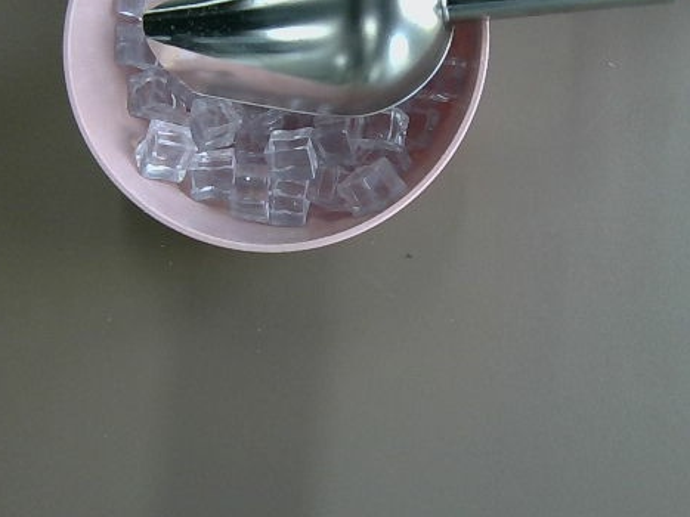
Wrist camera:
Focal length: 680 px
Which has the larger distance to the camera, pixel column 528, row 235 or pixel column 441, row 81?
pixel column 528, row 235
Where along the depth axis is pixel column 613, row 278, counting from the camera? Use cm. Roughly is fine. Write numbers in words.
thirty-nine centimetres
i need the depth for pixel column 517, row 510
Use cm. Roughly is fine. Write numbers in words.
thirty-nine centimetres
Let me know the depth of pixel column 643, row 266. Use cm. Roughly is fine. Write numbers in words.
thirty-nine centimetres
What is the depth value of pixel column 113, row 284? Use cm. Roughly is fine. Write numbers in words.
forty-one centimetres
